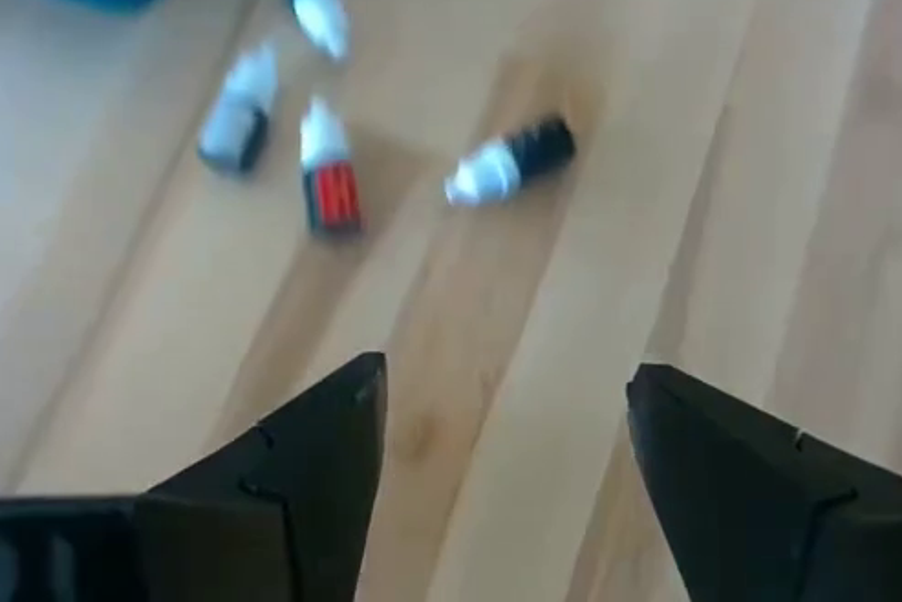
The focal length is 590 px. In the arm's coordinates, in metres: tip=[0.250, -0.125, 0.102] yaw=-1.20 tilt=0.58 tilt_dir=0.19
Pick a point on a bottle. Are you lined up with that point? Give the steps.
Bottle: at (524, 154)
Going straight down, the gripper lands at: (453, 395)
Offset right in the image ≈ 0.023 m
Offset up in the image ≈ 0.085 m
Image right, in the arm's axes = (cos(yaw), sin(yaw)) = (cos(-1.20), sin(-1.20)) = (0.362, -0.932)
Image up, in the arm's axes = (-sin(yaw), cos(yaw)) = (0.932, 0.362)
Move = offset right · image right + offset up · image up = 0.023 · (0.362, -0.932) + 0.085 · (0.932, 0.362) = (0.088, 0.009) m
Goal = tip + move = (0.250, -0.125) + (0.088, 0.009) = (0.338, -0.116) m
Length of the move = √(0.088² + 0.009²) = 0.088 m
Lined up (within 0.02 m)? 0.088 ≥ 0.02, so no
